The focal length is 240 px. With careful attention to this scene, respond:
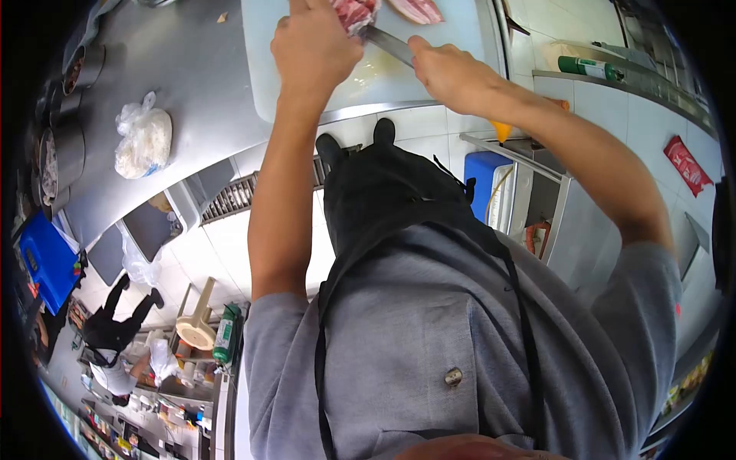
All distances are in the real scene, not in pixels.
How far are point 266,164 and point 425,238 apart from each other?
18.7cm

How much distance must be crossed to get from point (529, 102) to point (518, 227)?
132.5 centimetres

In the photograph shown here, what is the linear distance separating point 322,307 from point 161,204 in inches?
33.20

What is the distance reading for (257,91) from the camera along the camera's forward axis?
0.890 ft

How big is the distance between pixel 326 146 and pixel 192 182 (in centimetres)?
69.2

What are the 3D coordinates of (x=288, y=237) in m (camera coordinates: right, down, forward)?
(-0.088, 0.001, 0.236)

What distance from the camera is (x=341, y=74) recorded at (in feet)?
0.594

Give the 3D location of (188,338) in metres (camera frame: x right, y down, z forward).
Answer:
(-1.293, 0.717, 1.157)

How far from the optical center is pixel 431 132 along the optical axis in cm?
120.8

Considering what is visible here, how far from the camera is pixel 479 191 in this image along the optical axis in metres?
1.261

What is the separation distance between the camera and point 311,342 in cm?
19.9

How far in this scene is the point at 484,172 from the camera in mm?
1203

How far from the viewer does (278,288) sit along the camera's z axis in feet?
0.828

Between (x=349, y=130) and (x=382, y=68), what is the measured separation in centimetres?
87.7

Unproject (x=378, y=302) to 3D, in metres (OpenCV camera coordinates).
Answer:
(0.005, 0.059, 0.204)

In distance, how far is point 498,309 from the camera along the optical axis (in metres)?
0.149

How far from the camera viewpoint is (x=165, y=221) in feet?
2.040
